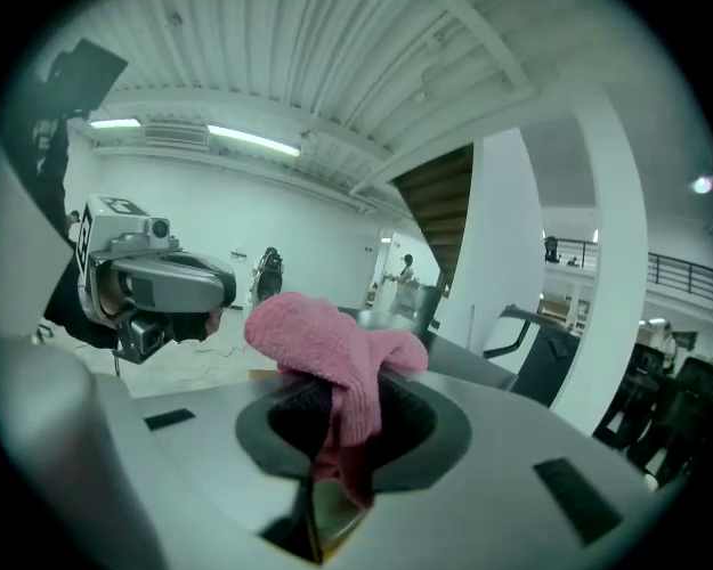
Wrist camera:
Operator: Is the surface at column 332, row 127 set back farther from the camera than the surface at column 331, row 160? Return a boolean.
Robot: false
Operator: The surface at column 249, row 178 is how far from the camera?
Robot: 8.5 feet
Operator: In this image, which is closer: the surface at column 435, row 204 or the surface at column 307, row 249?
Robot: the surface at column 435, row 204
